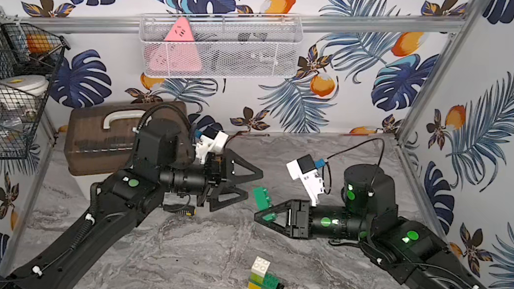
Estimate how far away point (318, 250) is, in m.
0.97
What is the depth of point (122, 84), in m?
1.13
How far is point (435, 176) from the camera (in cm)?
110.5
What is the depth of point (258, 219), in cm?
65.8
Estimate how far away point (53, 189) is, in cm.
109.6
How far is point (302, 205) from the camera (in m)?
0.60
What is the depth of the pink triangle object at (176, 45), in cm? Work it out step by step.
Edge pixels: (176, 20), (176, 70)
Physical size: about 11.9 cm
Size in pixels = 70 - 20 = 50 px
Focal length: about 370 px
Distance from the camera = focal length * physical size / size in pixels = 370 * 11.9 / 50 = 88.1 cm
